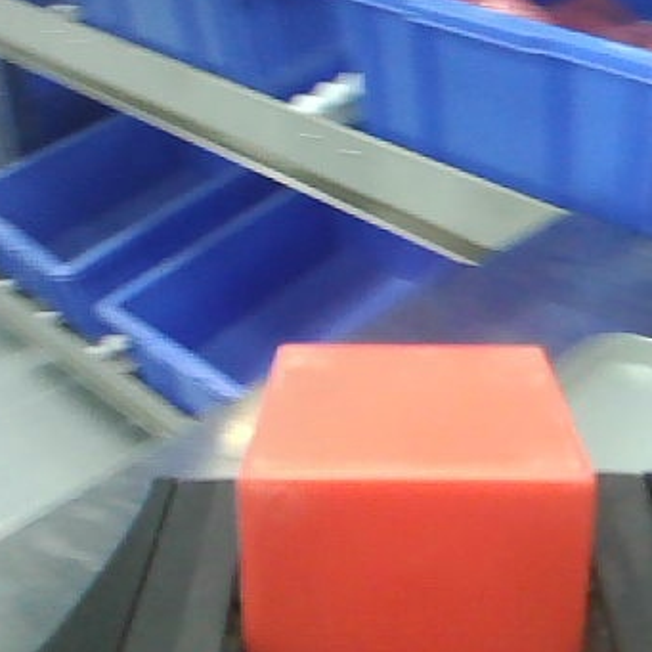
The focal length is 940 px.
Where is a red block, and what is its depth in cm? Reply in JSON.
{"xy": [417, 482], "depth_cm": 8.5}
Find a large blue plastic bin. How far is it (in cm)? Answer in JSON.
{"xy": [83, 218], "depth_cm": 175.7}
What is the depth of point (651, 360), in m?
0.52
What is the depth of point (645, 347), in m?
0.52
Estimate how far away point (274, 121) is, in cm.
95.4
